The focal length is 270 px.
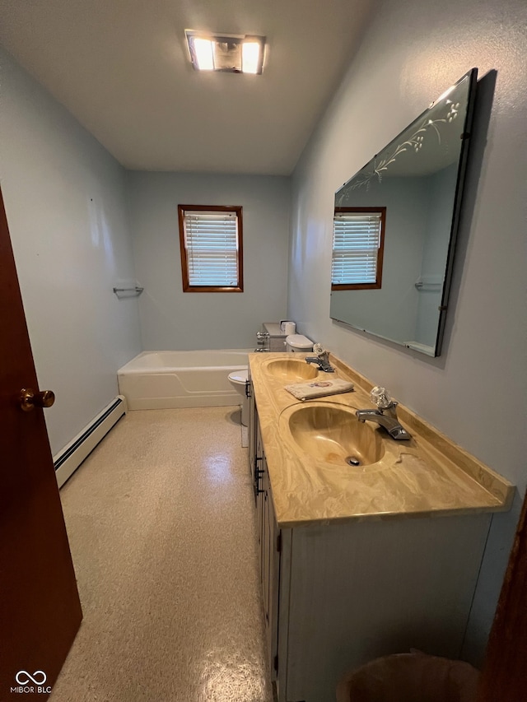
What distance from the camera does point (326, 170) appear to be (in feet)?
6.36

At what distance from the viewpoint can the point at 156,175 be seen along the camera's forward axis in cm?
327

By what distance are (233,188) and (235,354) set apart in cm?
212

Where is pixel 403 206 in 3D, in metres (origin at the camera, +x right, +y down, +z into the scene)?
(0.57, -0.58, 1.09)

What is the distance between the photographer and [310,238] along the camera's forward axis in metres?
2.41

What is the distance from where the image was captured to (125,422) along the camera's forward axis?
2.79 metres

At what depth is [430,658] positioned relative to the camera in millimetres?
722

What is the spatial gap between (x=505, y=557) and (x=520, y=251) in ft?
2.46

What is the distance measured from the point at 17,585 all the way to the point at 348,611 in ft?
3.09

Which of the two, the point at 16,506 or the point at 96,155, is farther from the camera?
the point at 96,155

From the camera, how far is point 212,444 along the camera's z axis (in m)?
2.37

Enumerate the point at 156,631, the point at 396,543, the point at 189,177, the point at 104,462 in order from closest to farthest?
the point at 396,543
the point at 156,631
the point at 104,462
the point at 189,177

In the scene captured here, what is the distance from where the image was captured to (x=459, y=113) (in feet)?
2.50

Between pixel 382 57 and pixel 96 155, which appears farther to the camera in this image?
pixel 96 155

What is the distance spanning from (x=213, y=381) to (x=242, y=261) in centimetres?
165

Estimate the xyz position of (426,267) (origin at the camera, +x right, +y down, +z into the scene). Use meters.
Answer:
(0.57, -0.29, 0.94)

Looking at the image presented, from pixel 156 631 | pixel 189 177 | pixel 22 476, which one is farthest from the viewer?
pixel 189 177

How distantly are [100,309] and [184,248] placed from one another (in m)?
1.42

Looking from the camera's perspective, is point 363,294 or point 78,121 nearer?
point 363,294

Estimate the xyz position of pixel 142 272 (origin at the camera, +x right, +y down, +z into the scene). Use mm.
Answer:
(-1558, -1010, 3477)

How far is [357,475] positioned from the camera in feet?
2.46

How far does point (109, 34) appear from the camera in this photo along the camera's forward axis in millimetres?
1408

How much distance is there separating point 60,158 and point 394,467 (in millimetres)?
2860
